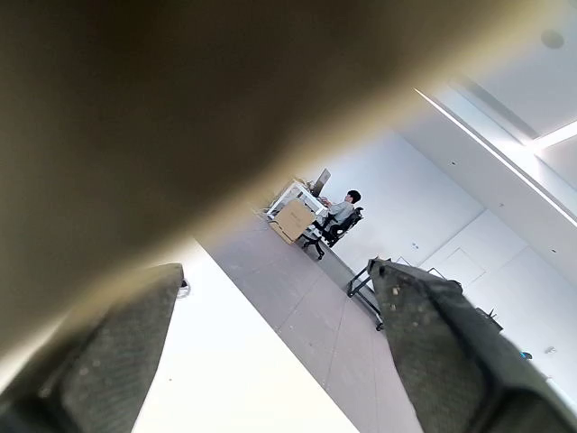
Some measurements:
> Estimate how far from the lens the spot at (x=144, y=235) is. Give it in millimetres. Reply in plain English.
From where the picture was taken, the spot at (x=144, y=235) is about 102 mm away.
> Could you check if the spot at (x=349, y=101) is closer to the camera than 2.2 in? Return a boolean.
false
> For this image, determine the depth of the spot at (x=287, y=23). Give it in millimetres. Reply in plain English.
From the lens, the spot at (x=287, y=23) is about 73 mm away.
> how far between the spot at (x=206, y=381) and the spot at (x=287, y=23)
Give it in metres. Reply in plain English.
The direct distance between the spot at (x=206, y=381) and the spot at (x=287, y=23) works out to 0.298 m.
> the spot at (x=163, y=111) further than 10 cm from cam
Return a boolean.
false
